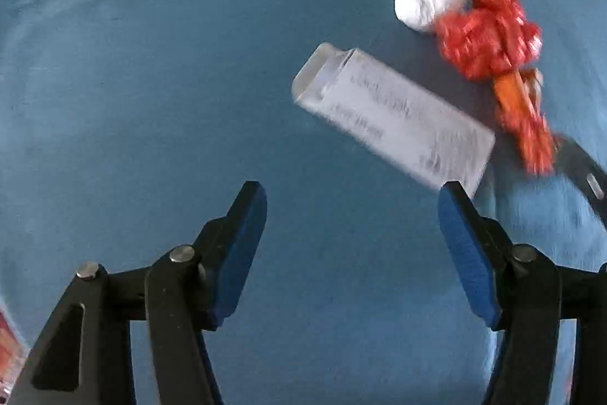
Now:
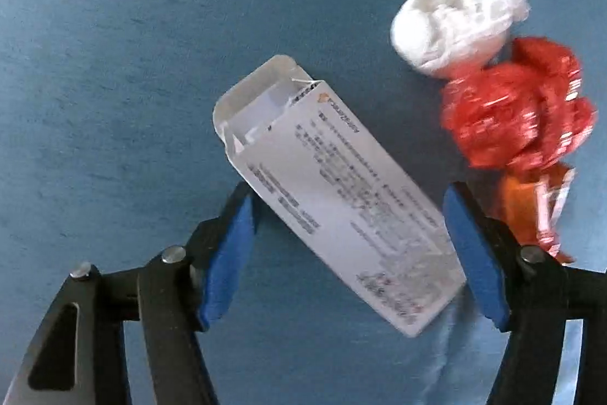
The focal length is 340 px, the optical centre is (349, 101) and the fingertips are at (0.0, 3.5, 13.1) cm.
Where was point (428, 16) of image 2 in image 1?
out of view
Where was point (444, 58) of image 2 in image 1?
[431, 17]
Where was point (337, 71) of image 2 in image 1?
[364, 44]
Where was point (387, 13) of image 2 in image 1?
[387, 2]
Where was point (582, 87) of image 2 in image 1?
[525, 15]
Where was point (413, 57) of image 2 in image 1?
[412, 22]
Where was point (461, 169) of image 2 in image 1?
[464, 86]
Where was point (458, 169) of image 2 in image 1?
[462, 86]
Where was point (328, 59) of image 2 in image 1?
[355, 39]
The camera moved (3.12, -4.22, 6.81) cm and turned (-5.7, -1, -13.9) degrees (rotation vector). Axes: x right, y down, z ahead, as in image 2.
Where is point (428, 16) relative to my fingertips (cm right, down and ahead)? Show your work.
Same point in image 1: out of view, so can't triangulate
Depth ≈ 13.6 cm
Right of the camera ≈ 3.3 cm
Down from the camera ≈ -3.5 cm
From the fingertips = (right, down, depth) - fingertips = (3.3, -3.5, 13.6) - (0.0, 3.5, 13.1) = (3.3, -7.0, 0.5) cm
Between the fingers? no
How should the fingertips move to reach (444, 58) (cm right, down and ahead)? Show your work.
Same point in image 1: (431, 17)
Lens distortion: small
Without the rotation = (431, 17) rotated by (5.7, 1, 13.9) degrees = (462, 4)
Shift in y = 4 - 58 = -54 px
Pixels from centre = 4 - 101 = -97 px
Depth = (focal length × move down - pixels from centre × move ahead) / shift = (340 × (-4.22) - (-97) × 6.81) / (-54) = (-1434.8 - (-660.57)) / (-54) = -774.23 / (-54) = 14.3 cm
Right of the camera = (x - centre x) × depth / focal length = (444 - 349) × 14.3 / 340 = 4.0 cm
Down from the camera = (y - centre y) × depth / focal length = (58 - 101) × 14.3 / 340 = -1.8 cm
From the fingertips = (right, down, depth) - fingertips = (4.0, -1.8, 14.3) - (0.0, 3.5, 13.1) = (4.0, -5.3, 1.2) cm
Between the fingers? no
